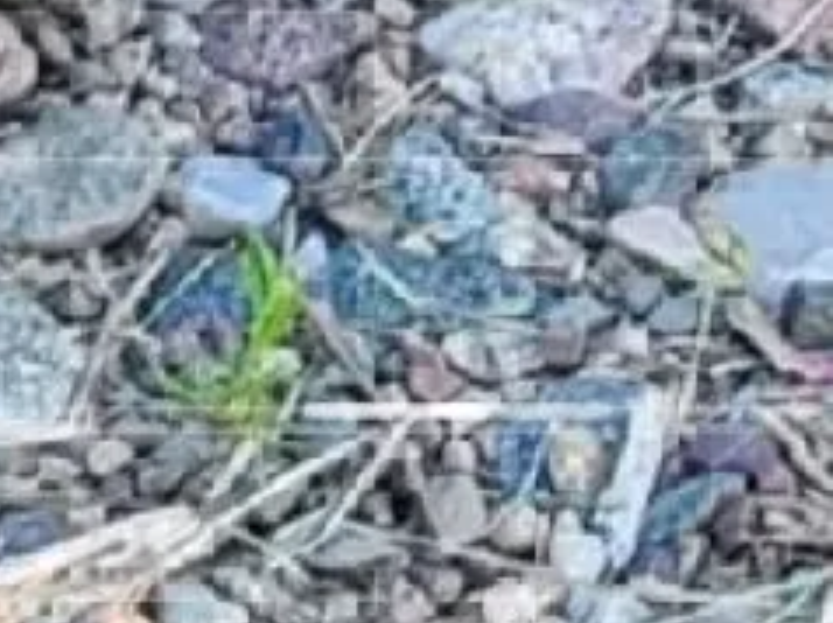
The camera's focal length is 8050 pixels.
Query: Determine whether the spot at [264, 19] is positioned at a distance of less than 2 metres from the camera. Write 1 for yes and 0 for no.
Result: 1
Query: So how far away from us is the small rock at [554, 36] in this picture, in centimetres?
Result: 97.6
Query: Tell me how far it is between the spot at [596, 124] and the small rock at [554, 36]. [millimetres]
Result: 16
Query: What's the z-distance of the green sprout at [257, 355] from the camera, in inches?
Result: 36.5
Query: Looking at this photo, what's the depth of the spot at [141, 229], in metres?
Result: 0.950
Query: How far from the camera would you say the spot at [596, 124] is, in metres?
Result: 0.964
